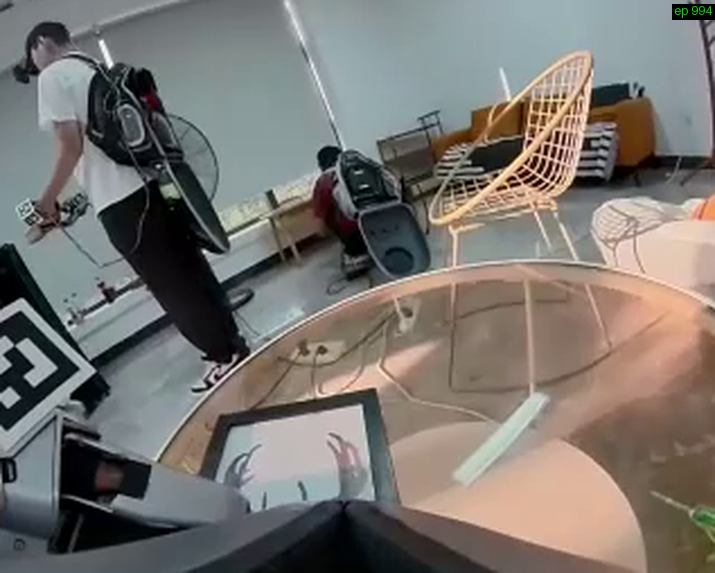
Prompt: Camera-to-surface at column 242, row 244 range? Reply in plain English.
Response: The camera sees the surface at column 242, row 244 at a depth of 2.77 metres.

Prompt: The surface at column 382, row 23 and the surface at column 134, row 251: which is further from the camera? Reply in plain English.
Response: Of the surface at column 382, row 23 and the surface at column 134, row 251, the more distant from the viewpoint is the surface at column 382, row 23.

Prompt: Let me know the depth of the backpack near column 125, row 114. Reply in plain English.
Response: The picture puts the backpack near column 125, row 114 at a depth of 0.98 metres.

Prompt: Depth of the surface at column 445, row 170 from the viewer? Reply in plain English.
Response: From the viewpoint of this photo, the surface at column 445, row 170 is 2.86 metres away.

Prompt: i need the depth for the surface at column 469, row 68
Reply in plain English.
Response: Along the camera's viewing axis, the surface at column 469, row 68 is 2.82 metres out.

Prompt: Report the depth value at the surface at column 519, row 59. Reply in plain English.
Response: From the lens, the surface at column 519, row 59 is about 2.45 metres away.

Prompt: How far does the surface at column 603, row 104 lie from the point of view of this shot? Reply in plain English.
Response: The surface at column 603, row 104 lies at roughly 2.04 metres from the camera.

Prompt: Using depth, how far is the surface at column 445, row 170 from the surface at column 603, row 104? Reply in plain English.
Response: Measured in 3D, the distance from the surface at column 445, row 170 to the surface at column 603, row 104 is 1.33 metres.

